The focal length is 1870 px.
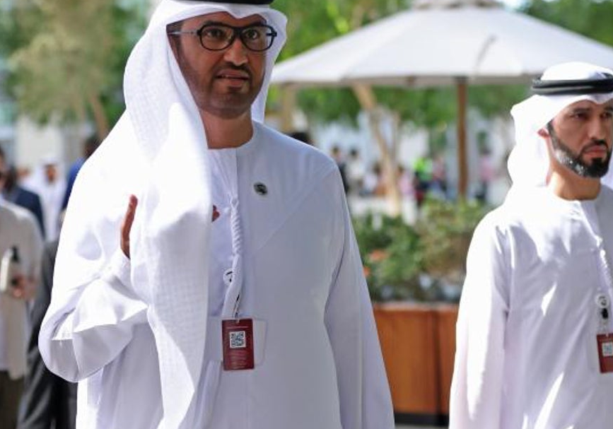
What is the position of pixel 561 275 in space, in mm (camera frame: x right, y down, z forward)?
(767, 185, 5622)

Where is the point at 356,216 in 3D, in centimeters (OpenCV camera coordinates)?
(41, 2, 1516)

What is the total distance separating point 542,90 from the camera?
602cm

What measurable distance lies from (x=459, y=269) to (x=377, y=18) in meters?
22.5

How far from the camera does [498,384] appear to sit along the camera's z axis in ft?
18.3

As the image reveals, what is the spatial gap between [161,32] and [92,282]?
0.59 metres

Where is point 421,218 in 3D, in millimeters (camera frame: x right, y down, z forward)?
(888, 33, 14477)

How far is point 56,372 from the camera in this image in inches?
160

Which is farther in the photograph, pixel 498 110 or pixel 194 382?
pixel 498 110

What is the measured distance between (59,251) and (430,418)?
8.68 meters

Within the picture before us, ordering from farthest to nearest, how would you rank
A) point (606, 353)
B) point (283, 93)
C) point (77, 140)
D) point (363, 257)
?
point (77, 140) > point (283, 93) > point (363, 257) > point (606, 353)

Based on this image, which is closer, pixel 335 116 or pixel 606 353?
pixel 606 353

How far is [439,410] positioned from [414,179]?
123 feet

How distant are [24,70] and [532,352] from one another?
1705 inches

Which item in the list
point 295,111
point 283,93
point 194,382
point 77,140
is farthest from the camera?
point 77,140

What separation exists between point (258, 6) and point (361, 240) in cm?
950

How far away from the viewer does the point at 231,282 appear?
405 centimetres

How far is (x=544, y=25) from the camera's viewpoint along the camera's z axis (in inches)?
585

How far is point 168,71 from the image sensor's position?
13.5ft

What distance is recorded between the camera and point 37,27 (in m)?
48.1

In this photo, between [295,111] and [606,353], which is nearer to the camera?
[606,353]

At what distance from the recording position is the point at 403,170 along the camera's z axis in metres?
55.3

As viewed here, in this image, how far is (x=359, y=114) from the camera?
49.5 meters
